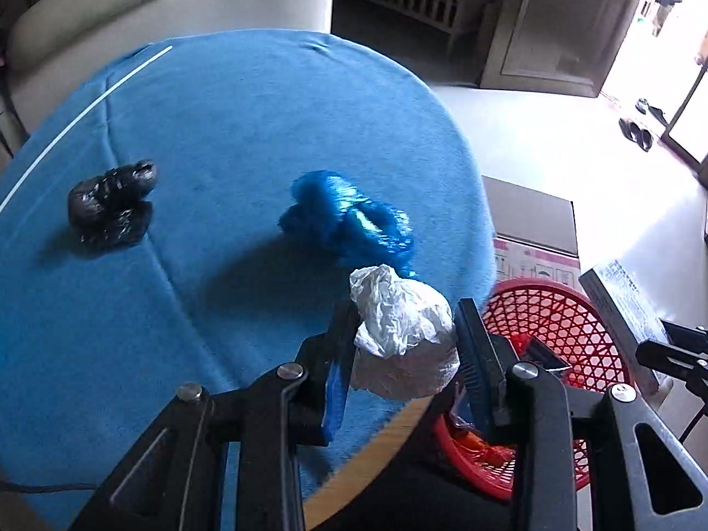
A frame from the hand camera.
Let me know the depth of the crumpled white wad.
a. 2.4in
b. 3.7in
Answer: b
Which object lies further away from the lens, the round table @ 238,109 or the blue crumpled bag @ 347,219?
a. the blue crumpled bag
b. the round table
Answer: b
What gripper opening do I need for the blue crumpled bag @ 347,219?
a. 2.2in
b. 4.3in
Answer: a
Camera-to-black crumpled bag @ 112,203 range?
a. 4.8in
b. 3.3in
c. 10.0in
d. 6.9in
Answer: c
